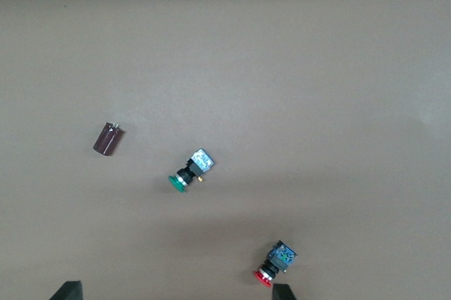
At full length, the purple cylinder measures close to 5.6 centimetres.
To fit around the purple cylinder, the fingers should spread 3.4 centimetres.
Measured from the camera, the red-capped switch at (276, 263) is 56.0 centimetres away.
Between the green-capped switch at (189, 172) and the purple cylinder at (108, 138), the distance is 14.7 centimetres.
